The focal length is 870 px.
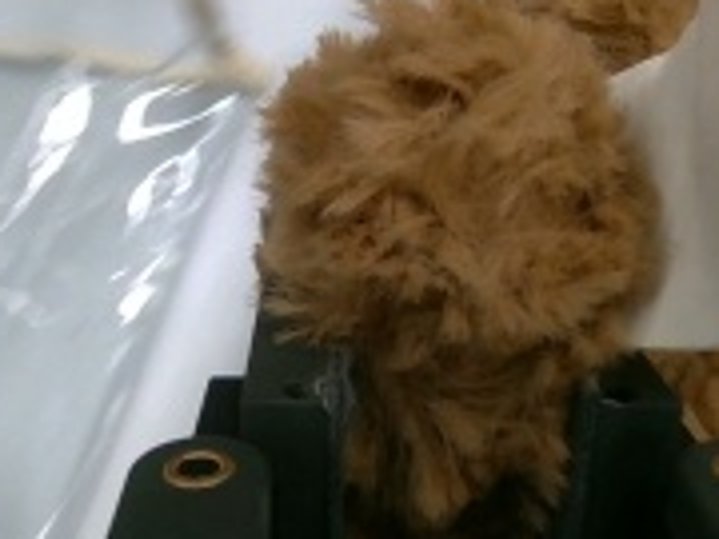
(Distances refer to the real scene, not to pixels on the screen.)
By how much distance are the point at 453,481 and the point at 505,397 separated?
0.034 feet

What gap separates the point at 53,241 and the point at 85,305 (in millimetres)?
35

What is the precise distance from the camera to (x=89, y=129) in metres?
0.375

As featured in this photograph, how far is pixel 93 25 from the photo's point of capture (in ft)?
1.307

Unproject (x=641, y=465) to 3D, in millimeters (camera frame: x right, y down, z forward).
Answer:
(26, 18, 79)

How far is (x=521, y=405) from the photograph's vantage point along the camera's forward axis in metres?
0.089

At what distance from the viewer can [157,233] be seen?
13.68 inches

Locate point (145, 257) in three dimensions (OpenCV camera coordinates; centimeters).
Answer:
(-8.5, -0.5, 34.3)

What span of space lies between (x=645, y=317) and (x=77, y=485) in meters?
0.261

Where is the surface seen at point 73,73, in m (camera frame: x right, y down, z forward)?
(-0.129, -0.088, 0.389)

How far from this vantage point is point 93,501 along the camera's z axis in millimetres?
303

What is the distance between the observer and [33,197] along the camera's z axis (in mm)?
364

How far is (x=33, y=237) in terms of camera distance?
13.98 inches

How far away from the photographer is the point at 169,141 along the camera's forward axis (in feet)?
1.201

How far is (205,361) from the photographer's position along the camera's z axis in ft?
1.051

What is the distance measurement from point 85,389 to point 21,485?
0.040 meters
